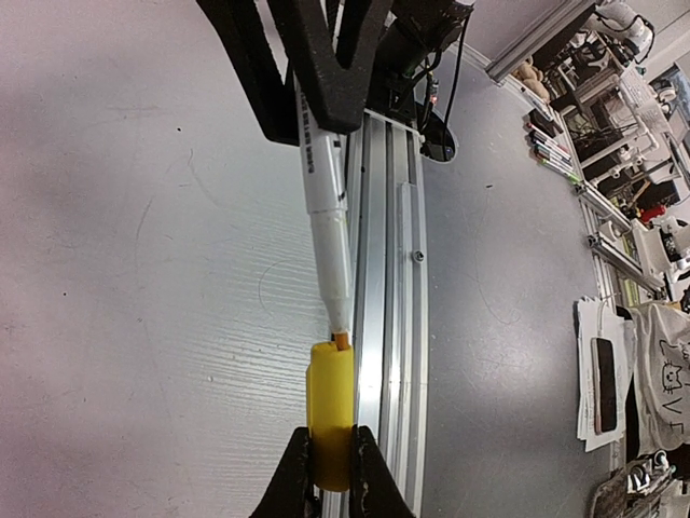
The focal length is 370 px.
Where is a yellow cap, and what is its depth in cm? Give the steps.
Pixel: (331, 395)
Edge pixels: (307, 416), (353, 416)
Apparent size = 353 - 307 = 46 px
Physical size ~ 1.1 cm
Depth = focal length * physical size / apparent size = 370 * 1.1 / 46 = 8.8 cm
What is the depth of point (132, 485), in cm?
18.9
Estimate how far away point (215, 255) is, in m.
0.279
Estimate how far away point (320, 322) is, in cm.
30.0
